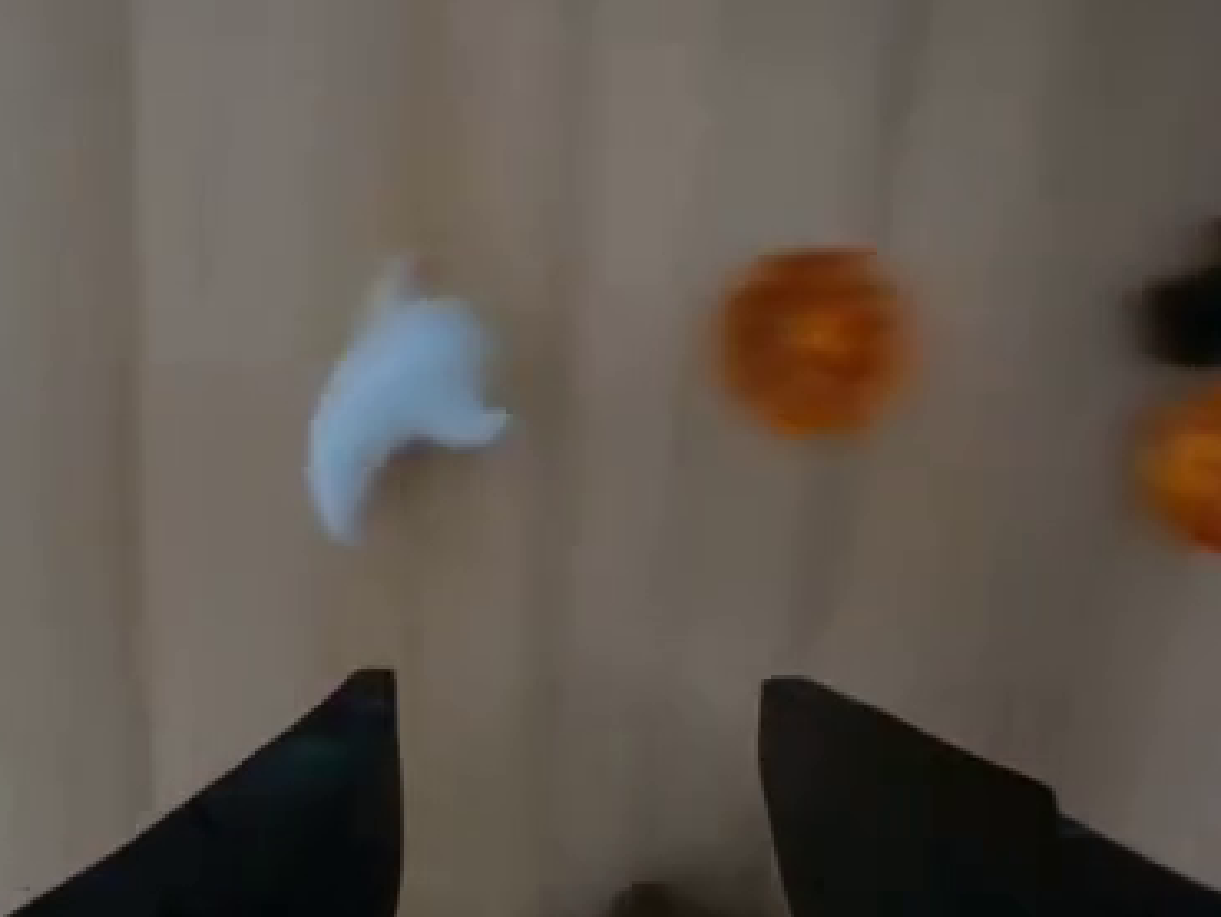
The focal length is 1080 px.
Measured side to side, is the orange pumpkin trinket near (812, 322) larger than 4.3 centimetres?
no
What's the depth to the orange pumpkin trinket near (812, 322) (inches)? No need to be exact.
5 inches
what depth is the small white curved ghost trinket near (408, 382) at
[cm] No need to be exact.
14 centimetres
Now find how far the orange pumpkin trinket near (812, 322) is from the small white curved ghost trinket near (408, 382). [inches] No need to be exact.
2 inches
